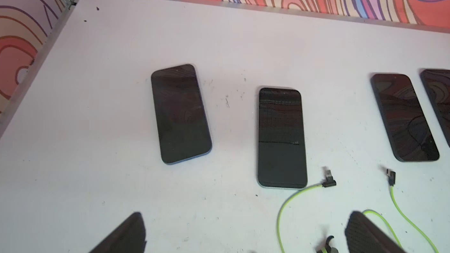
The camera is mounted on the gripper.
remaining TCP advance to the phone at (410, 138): 219 mm.
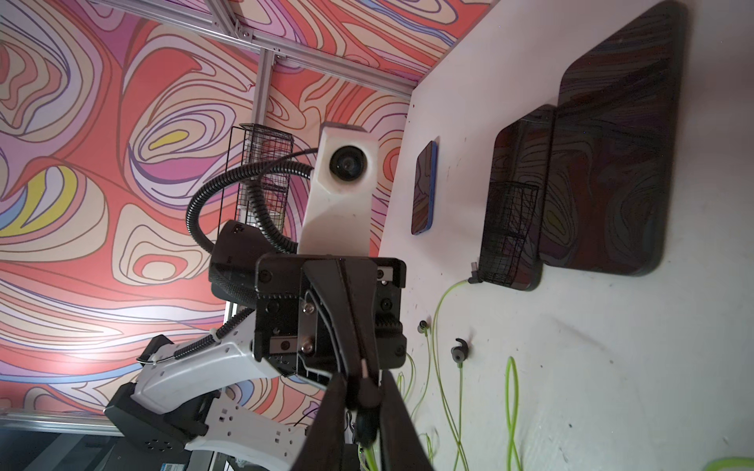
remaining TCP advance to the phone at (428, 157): 413 mm.
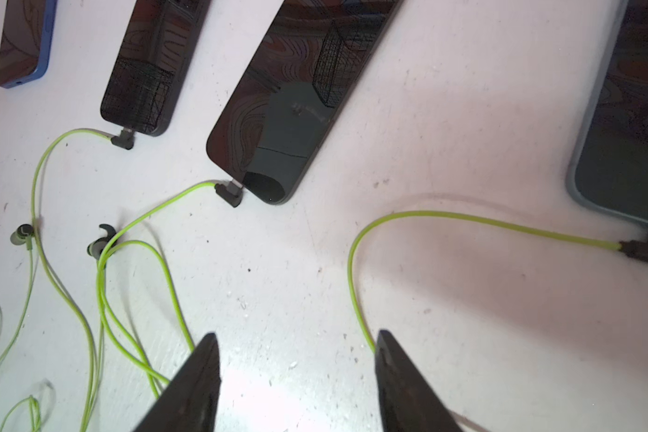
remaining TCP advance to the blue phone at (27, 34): 278 mm.
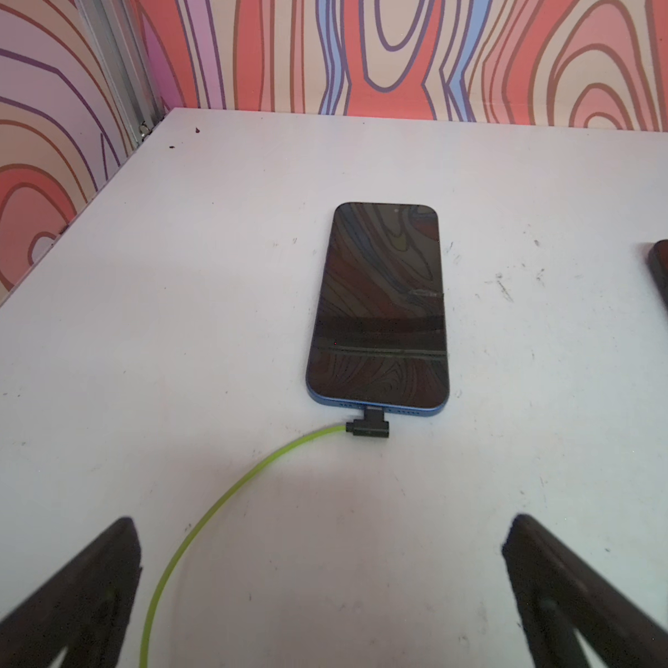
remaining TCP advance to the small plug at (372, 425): 72 mm.
